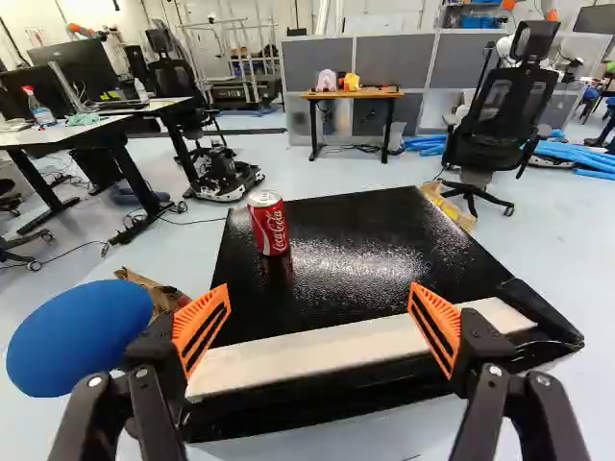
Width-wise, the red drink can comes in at 5.5 centimeters.
